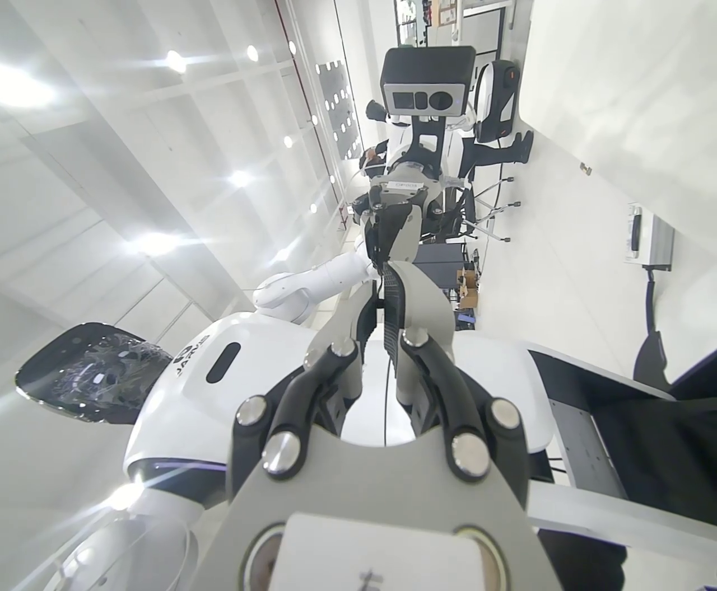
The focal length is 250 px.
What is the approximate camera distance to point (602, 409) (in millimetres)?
479

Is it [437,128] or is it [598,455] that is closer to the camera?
[437,128]

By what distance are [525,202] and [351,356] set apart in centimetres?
270.3

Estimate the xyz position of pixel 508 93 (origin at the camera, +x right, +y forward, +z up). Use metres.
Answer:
(1.209, 2.352, 1.724)

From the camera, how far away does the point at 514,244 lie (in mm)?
2618

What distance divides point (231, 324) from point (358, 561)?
0.493 meters

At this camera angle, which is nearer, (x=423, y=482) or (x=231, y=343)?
(x=423, y=482)

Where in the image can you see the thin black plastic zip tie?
[386,402]

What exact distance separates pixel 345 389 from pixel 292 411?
0.068ft

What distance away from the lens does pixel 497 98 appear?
7.786 feet

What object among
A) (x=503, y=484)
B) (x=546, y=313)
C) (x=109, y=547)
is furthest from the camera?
(x=546, y=313)

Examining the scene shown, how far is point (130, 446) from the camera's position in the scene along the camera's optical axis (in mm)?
362

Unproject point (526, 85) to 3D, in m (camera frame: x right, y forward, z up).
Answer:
(0.276, 0.470, 0.360)

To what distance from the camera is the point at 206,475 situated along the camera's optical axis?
35.0cm

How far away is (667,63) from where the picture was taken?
19.5cm

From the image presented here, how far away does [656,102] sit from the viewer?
8.17 inches

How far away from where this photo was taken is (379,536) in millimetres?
49

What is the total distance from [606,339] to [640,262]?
0.560 m
